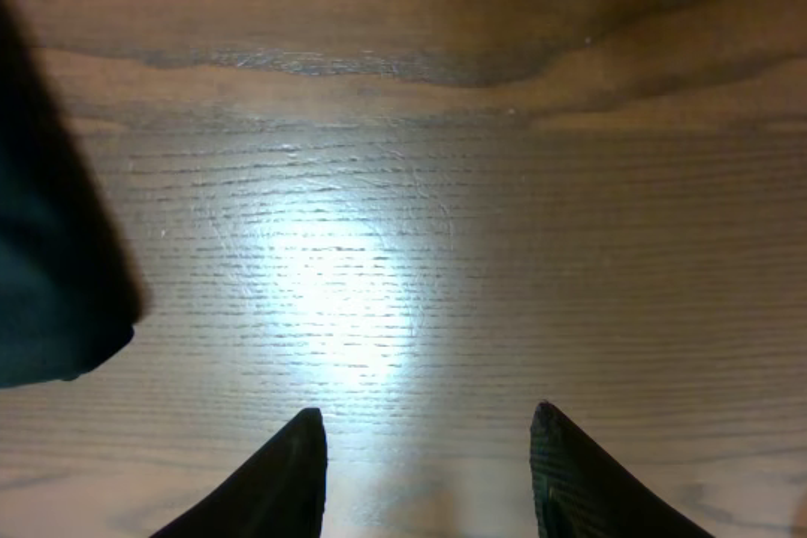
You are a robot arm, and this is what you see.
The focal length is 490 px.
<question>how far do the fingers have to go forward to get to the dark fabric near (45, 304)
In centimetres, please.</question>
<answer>8.1cm.</answer>
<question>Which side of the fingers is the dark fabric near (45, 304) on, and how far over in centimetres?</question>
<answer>Left: 13.9cm.</answer>
